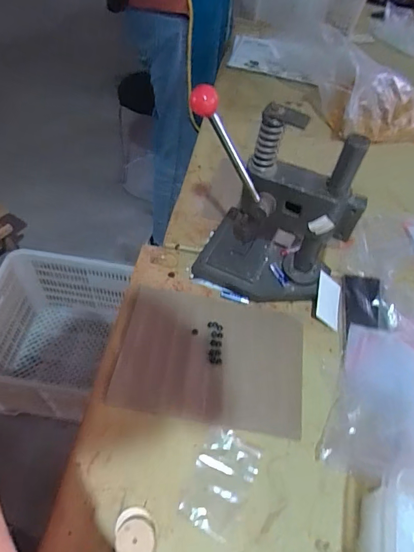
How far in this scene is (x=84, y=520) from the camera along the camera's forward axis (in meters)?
0.475

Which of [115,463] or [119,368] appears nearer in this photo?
[115,463]

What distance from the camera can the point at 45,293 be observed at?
1402 mm

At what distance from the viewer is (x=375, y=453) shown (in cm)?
49.6

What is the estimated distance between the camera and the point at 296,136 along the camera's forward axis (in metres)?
1.084

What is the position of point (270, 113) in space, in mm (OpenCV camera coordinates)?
(81, -206, 502)

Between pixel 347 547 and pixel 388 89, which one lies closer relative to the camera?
pixel 347 547

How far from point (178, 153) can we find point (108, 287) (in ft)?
1.661

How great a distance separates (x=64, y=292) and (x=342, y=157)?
1145 millimetres

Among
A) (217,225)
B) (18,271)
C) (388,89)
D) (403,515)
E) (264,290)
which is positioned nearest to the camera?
(403,515)

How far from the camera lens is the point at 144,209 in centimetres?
193.1

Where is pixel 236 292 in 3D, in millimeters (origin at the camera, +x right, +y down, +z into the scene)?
(51, 29, 685)

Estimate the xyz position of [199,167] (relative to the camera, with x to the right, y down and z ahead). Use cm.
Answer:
(-1.7, -25.1, 91.9)

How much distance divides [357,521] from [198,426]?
0.230 metres

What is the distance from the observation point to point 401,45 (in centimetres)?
144.2

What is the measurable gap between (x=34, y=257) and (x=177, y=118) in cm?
63.6

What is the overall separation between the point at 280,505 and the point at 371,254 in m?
0.451

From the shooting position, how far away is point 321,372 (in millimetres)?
625

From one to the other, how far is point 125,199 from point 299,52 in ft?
3.594

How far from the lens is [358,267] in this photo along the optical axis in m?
0.735

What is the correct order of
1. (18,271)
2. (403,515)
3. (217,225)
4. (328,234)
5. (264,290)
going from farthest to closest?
(18,271) > (217,225) > (264,290) > (328,234) > (403,515)

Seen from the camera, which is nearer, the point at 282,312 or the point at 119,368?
the point at 119,368

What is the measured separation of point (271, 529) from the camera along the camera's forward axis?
1.594ft
